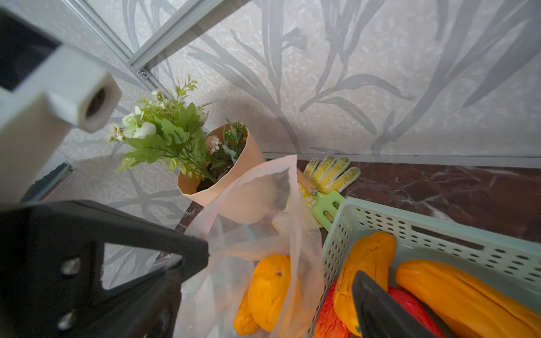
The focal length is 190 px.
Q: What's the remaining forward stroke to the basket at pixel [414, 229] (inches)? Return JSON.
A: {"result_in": 6.0}
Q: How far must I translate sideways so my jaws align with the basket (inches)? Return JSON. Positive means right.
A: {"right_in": 8.6}
